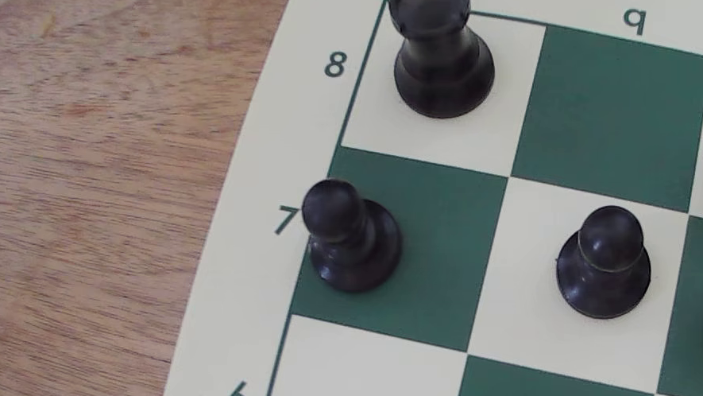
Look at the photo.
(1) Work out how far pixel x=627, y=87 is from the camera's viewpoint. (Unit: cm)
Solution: 20.2 cm, roughly.
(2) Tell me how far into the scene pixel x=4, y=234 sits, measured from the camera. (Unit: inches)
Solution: The camera is 8.7 in from pixel x=4, y=234.
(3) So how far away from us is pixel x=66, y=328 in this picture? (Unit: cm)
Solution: The depth is 20.9 cm.
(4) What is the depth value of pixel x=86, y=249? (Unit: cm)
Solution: 21.4 cm, roughly.
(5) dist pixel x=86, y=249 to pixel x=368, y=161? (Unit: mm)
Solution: Approximately 67 mm.
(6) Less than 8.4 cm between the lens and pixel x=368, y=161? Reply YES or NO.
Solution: NO
